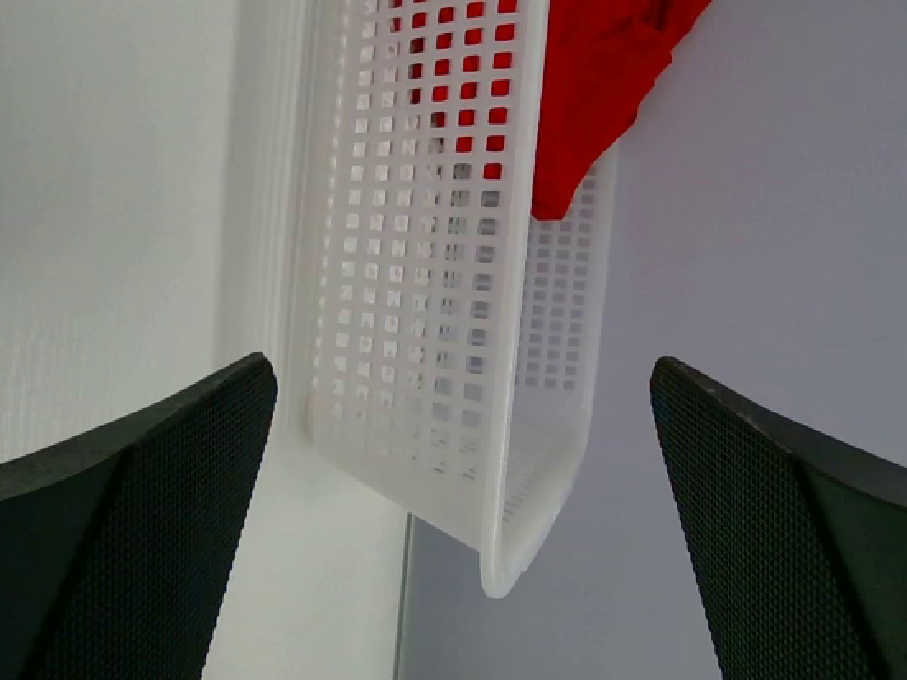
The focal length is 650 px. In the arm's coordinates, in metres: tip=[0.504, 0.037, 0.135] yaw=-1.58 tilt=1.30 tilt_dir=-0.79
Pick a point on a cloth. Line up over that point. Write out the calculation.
Cloth: at (626, 0)
Where the gripper would land: (97, 328)
Offset right in the picture ≈ 0.291 m
Offset up in the picture ≈ 0.169 m
Picture right, in the arm's axes = (cos(yaw), sin(yaw)) = (cos(-1.58), sin(-1.58)) = (-0.009, -1.000)
Picture up, in the arm's axes = (-sin(yaw), cos(yaw)) = (1.000, -0.009)
Move = offset right × picture right + offset up × picture up = 0.291 × (-0.009, -1.000) + 0.169 × (1.000, -0.009) = (0.166, -0.293) m
Target = tip + move = (0.504, 0.037) + (0.166, -0.293) = (0.670, -0.256) m
Length of the move = √(0.166² + (-0.293)²) = 0.337 m
Lined up before moving (within 0.02 m)? 0.337 ≥ 0.02, so no
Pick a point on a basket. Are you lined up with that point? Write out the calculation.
Basket: at (458, 340)
Where the gripper would land: (97, 328)
Offset right in the picture ≈ 0.088 m
Offset up in the picture ≈ -0.013 m
Picture right, in the arm's axes = (cos(yaw), sin(yaw)) = (cos(-1.58), sin(-1.58)) = (-0.009, -1.000)
Picture up, in the arm's axes = (-sin(yaw), cos(yaw)) = (1.000, -0.009)
Move = offset right × picture right + offset up × picture up = 0.088 × (-0.009, -1.000) + (-0.013) × (1.000, -0.009) = (-0.014, -0.088) m
Target = tip + move = (0.504, 0.037) + (-0.014, -0.088) = (0.490, -0.051) m
Length of the move = √((-0.014)² + (-0.088)²) = 0.089 m
Lined up (within 0.02 m)? 0.089 ≥ 0.02, so no
